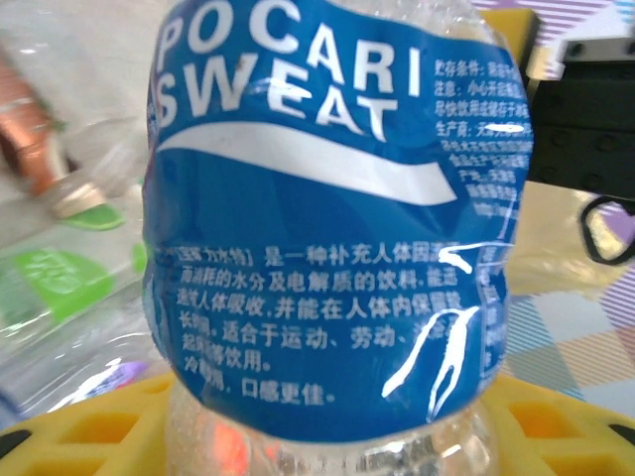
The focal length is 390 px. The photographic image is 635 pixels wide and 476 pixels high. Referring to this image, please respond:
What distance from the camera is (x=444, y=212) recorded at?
61mm

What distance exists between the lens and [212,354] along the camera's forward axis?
0.198 feet

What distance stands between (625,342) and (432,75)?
71.5cm

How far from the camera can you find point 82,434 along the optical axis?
0.219ft

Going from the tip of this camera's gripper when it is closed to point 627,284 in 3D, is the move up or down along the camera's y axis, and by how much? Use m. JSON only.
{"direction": "down", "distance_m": 0.030}

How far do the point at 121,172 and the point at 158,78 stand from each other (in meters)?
0.264

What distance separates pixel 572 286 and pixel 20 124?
0.467m

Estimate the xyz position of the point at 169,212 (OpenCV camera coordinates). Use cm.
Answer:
(-2.4, -0.4, 6.5)

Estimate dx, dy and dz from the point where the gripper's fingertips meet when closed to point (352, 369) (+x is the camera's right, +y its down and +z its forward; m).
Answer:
(0.005, -0.017, -0.037)

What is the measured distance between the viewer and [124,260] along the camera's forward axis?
255mm

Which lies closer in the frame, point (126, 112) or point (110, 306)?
point (110, 306)

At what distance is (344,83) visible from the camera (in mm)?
58

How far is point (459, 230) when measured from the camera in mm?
62

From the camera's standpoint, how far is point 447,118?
2.45 inches

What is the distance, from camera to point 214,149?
5.9 cm

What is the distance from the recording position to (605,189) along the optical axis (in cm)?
15.0

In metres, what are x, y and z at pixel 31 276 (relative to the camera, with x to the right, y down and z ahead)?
(-0.153, 0.020, 0.210)

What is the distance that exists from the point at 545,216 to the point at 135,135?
38.1cm

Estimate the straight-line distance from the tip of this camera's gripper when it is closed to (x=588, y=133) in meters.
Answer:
0.146

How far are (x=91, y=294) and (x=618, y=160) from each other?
0.896ft

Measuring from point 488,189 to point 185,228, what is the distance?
50 mm

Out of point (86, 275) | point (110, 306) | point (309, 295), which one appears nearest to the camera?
point (309, 295)

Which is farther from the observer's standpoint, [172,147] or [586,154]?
[586,154]

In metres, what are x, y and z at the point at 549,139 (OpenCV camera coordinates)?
(0.100, -0.042, 0.162)

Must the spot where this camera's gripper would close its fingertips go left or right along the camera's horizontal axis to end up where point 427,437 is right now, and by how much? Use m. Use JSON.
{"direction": "right", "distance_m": 0.017}

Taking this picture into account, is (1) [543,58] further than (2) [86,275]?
Yes

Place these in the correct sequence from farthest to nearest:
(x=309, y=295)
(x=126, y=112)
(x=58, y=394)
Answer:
1. (x=126, y=112)
2. (x=58, y=394)
3. (x=309, y=295)
